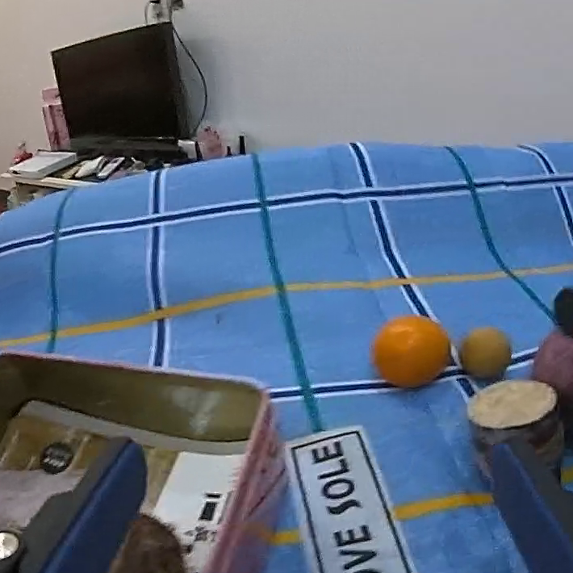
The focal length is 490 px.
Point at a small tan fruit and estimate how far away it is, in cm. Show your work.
Position in the image: (486, 353)
Endpoints: (457, 355), (512, 355)
Size in the image = 512 − 457 = 55 px
Actual size ≈ 2.8 cm
Distance = focal length × actual size ÷ size in the image = 490 × 2.8 ÷ 55 = 24.9 cm
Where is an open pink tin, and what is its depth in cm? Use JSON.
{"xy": [242, 526], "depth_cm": 14.2}
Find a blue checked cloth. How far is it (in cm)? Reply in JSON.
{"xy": [250, 244], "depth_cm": 32.8}
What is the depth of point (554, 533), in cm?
7.6
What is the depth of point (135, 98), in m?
1.655
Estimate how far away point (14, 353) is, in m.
0.206
